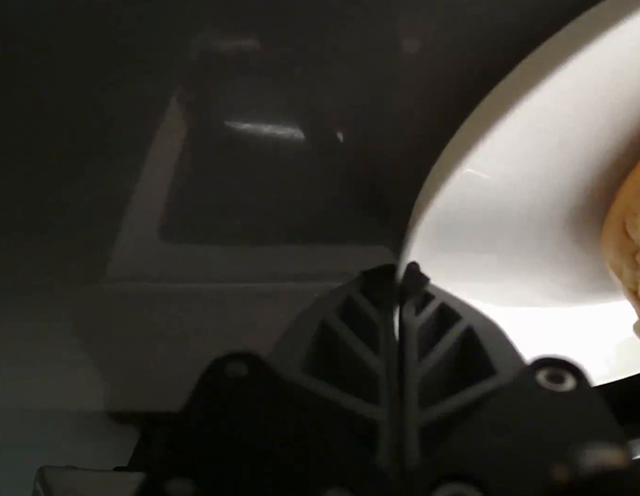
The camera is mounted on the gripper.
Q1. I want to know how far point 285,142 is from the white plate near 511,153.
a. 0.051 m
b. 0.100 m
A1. a. 0.051 m

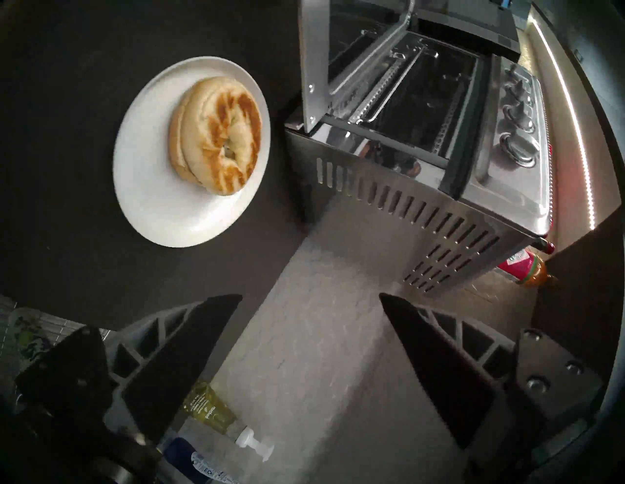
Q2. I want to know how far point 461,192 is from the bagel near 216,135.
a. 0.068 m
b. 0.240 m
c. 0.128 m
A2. b. 0.240 m

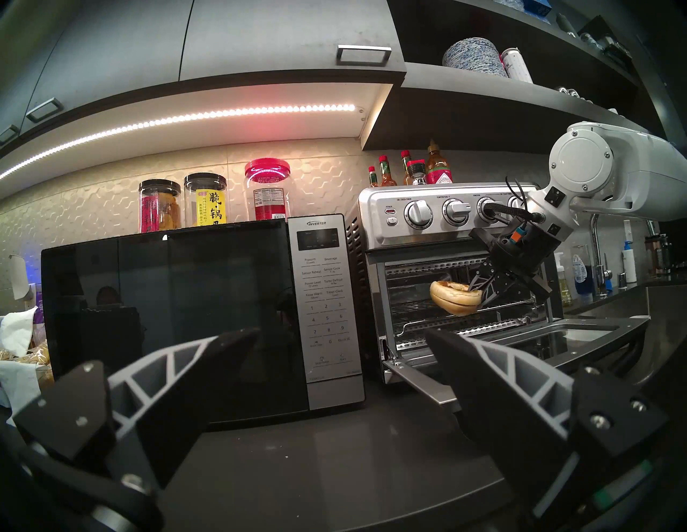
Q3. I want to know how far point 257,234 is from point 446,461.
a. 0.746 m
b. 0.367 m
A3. b. 0.367 m

